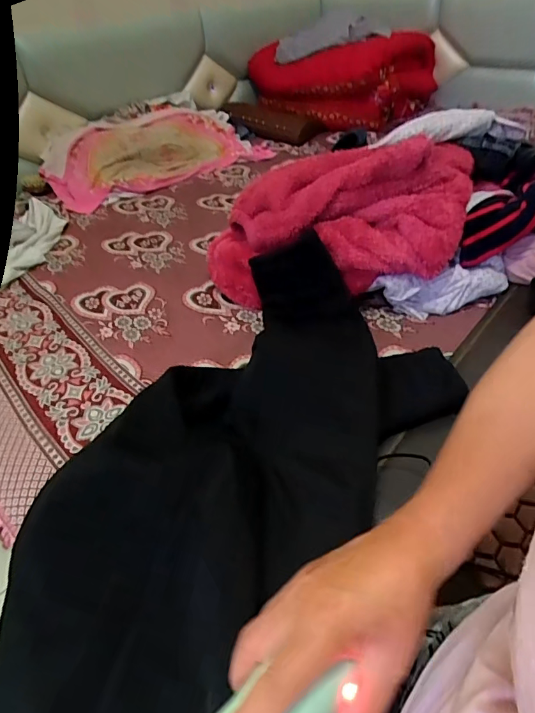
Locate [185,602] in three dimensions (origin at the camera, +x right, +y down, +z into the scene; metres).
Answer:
(-0.073, 0.218, 0.400)

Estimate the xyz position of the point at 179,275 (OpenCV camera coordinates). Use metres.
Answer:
(-0.201, -0.185, 1.026)

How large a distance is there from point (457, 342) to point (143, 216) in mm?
919

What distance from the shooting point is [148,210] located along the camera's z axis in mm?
1303

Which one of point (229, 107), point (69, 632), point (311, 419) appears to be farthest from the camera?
point (229, 107)

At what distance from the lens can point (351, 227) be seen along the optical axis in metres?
0.778

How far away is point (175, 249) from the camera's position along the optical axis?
1120mm

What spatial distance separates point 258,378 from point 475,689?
46.9 centimetres

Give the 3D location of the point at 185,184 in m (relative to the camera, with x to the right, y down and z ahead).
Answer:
(-0.262, -0.550, 1.445)

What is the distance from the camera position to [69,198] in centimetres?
139.0

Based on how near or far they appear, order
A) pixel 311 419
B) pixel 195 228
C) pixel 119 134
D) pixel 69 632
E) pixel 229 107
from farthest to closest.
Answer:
pixel 229 107 > pixel 119 134 > pixel 195 228 > pixel 311 419 > pixel 69 632

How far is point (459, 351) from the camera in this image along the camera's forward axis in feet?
2.456

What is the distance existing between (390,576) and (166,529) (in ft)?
0.813

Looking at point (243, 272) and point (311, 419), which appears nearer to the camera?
point (311, 419)

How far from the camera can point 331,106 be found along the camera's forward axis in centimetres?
163.7

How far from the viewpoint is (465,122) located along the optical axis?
2.781 ft

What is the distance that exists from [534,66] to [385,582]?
1.991 meters

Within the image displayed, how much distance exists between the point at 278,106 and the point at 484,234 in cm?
135.8

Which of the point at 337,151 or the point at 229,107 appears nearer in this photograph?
the point at 337,151

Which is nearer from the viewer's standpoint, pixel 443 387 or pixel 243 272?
pixel 443 387

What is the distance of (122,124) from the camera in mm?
1518

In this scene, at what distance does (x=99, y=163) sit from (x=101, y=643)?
1.411m

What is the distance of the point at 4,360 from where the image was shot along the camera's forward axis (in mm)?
822
